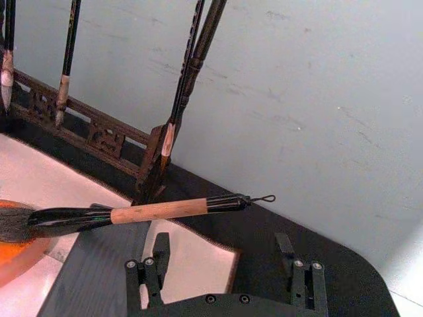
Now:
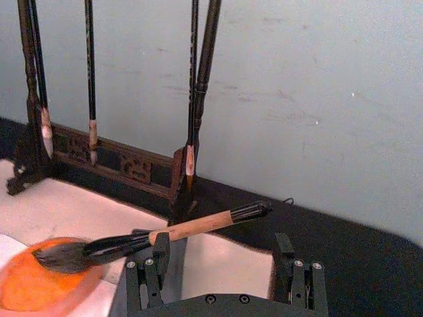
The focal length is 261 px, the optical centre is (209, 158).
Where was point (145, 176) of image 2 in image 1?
[115, 148]
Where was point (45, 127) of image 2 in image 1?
[5, 73]
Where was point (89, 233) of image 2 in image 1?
[37, 200]
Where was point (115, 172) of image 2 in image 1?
[81, 138]
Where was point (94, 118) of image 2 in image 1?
[67, 74]
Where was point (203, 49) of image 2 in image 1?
[206, 22]
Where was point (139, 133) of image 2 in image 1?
[113, 104]
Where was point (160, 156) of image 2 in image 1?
[136, 131]
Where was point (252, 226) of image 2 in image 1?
[217, 221]
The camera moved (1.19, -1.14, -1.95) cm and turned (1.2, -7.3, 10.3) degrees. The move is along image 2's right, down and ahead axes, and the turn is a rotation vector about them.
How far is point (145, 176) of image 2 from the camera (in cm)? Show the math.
Same point in image 1: (115, 148)
Lens distortion: small
With the camera's turn undone = (115, 148) rotated by (-1.2, 7.3, -10.3) degrees = (151, 167)
Disparity in y = 167 − 176 = -9 px, too small to triangulate
Depth ≈ 35.5 cm
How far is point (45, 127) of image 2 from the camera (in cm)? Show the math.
Same point in image 1: (5, 73)
Lens distortion: small
With the camera's turn undone = (5, 73) rotated by (-1.2, 7.3, -10.3) degrees = (45, 118)
Disparity in y = 118 − 127 = -9 px, too small to triangulate
Depth ≈ 36.2 cm
